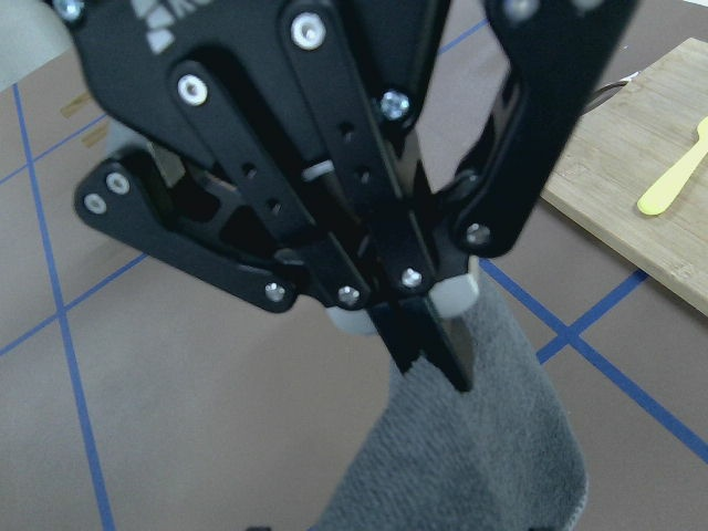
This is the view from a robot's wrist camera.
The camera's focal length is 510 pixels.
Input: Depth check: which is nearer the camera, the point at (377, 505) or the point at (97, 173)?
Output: point at (97, 173)
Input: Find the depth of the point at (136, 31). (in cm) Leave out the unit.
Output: 9.6
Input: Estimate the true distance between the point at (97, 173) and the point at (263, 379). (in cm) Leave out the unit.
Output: 37.0
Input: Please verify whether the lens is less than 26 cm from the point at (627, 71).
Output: No
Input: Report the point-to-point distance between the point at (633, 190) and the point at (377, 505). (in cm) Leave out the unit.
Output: 39.9
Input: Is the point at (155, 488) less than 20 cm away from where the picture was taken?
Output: No
